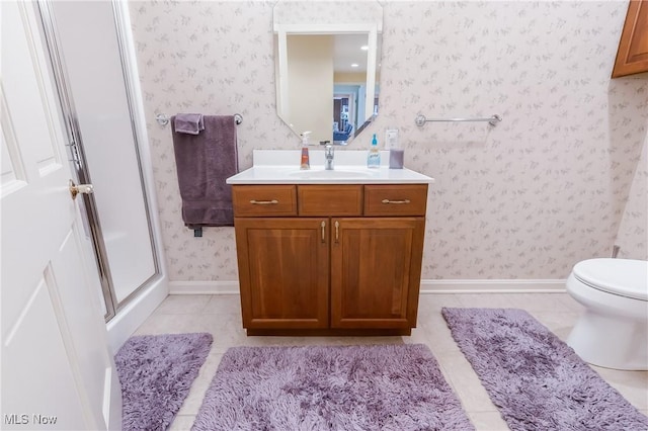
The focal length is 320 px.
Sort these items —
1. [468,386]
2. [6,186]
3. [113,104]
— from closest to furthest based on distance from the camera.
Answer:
[6,186] < [468,386] < [113,104]

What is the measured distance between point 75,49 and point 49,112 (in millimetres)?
984

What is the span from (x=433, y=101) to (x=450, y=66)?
0.20 meters

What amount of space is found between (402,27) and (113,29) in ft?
4.90

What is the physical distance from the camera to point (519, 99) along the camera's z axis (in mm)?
1801

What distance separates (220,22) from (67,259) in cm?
143

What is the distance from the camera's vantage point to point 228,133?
1.76m

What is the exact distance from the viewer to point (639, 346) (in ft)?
4.63

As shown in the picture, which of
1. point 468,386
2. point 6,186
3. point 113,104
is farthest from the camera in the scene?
point 113,104

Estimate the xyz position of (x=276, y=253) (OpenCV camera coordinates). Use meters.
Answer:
(-0.22, 0.18, 1.48)

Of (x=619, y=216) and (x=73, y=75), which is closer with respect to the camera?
(x=73, y=75)

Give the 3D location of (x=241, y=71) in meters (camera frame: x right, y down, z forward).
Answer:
(-0.45, -0.79, 1.76)

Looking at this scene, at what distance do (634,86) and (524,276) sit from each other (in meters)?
1.23

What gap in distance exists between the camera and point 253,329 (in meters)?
1.64

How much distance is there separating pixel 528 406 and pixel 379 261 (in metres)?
0.79

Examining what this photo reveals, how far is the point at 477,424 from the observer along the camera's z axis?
3.90 feet

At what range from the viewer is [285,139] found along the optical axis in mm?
1860

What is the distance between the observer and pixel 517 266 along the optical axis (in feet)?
6.84

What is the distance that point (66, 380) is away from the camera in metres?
0.70

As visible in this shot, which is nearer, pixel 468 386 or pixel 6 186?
pixel 6 186

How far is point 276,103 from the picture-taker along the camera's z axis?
70.9 inches

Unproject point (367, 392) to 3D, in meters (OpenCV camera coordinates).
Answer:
(0.18, 0.73, 1.32)
